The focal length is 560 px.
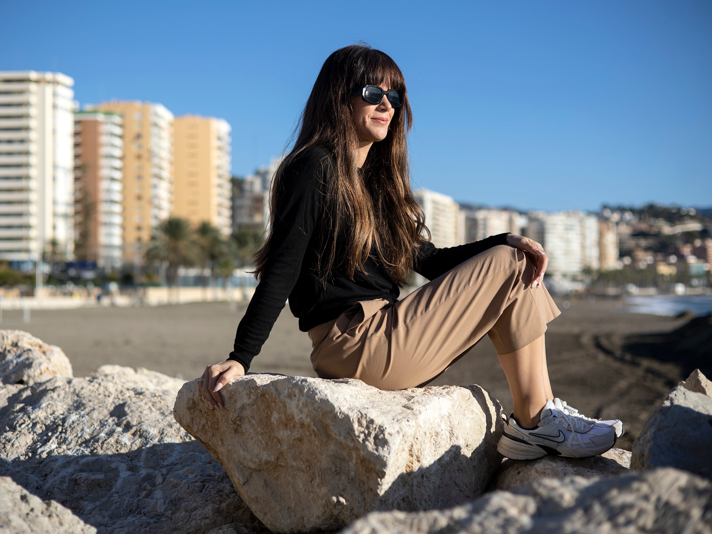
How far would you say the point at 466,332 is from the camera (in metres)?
2.02

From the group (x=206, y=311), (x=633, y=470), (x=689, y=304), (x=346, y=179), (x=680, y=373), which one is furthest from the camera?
(x=689, y=304)

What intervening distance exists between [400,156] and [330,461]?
4.36ft

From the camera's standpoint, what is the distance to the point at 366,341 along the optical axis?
1.99m

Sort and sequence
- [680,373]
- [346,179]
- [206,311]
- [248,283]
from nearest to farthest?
[346,179] → [680,373] → [206,311] → [248,283]

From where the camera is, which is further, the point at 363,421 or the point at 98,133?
the point at 98,133

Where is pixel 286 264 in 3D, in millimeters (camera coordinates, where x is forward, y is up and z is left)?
(2023, 9, 251)

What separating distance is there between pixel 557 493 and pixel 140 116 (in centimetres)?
8528

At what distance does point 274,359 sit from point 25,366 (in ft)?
29.6

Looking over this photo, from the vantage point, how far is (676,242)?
201 feet

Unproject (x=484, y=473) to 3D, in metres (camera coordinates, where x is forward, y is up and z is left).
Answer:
(2.19, -0.80, -0.49)

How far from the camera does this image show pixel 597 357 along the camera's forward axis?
13985 mm

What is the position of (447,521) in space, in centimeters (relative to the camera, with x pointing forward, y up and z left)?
(123, -55, -20)

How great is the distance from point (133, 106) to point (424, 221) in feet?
279

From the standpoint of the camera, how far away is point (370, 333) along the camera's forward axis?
1989 mm

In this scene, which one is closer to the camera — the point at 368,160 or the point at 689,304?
the point at 368,160

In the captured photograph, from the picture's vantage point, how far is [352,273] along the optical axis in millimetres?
2120

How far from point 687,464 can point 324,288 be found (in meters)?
1.25

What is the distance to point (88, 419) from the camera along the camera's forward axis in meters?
2.89

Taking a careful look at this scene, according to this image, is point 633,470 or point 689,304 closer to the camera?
point 633,470

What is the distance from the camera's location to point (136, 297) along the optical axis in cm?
3947

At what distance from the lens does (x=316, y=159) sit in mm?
2112

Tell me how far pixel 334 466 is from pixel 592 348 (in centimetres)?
1595
